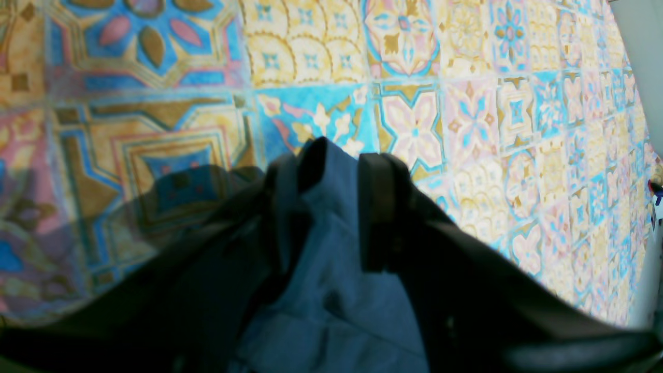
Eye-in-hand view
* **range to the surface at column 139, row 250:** 13.6 cm
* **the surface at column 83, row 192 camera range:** 12.5 cm
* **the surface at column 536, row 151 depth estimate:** 35.6 cm
